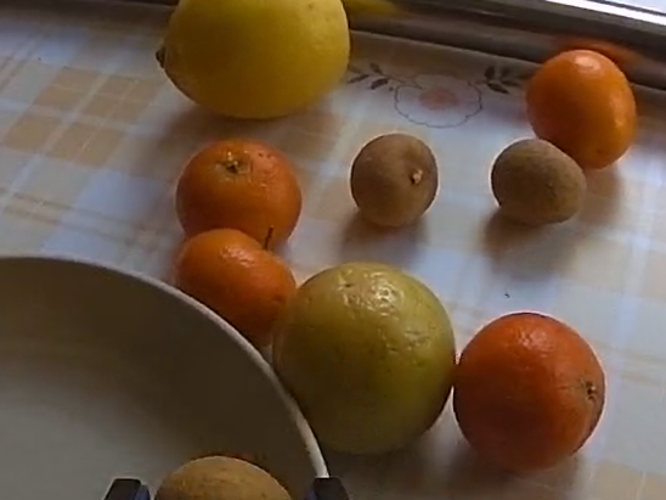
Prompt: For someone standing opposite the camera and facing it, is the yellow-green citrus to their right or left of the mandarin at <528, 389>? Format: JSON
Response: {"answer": "right"}

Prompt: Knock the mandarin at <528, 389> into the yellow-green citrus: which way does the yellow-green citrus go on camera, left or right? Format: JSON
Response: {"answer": "left"}

